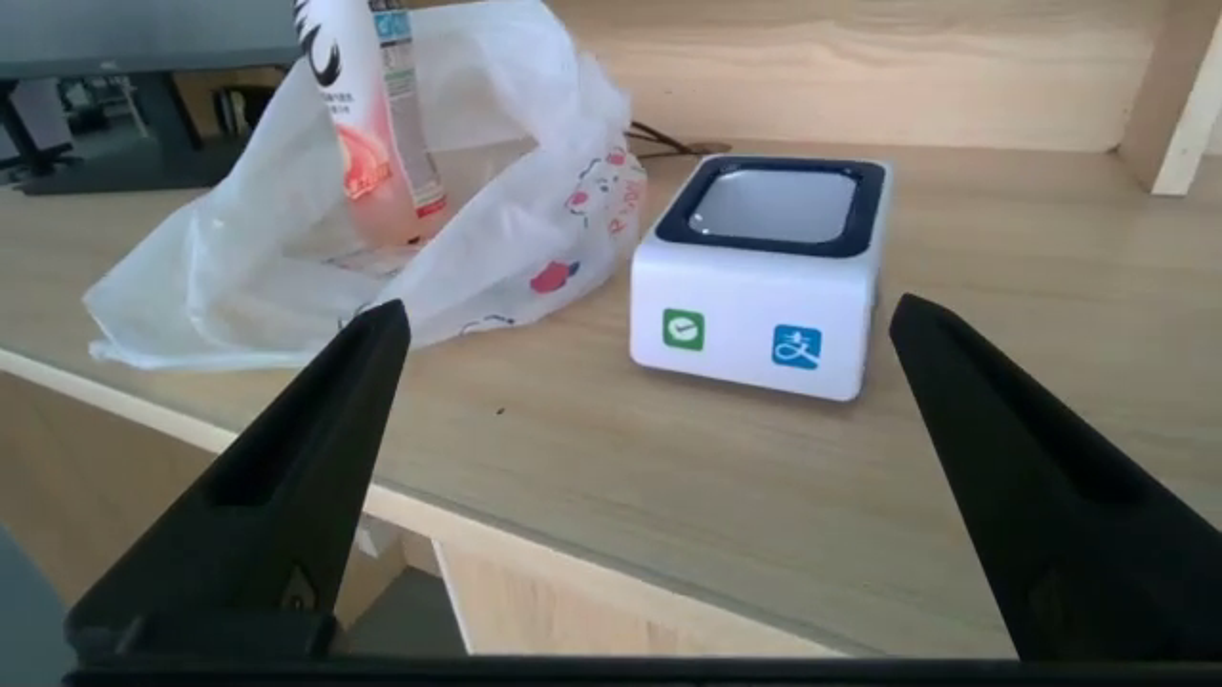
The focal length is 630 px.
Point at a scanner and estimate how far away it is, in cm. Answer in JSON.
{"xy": [766, 277], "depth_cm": 24.9}
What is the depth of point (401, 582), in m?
1.346
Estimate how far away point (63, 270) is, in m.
0.499
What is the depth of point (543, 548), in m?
0.220
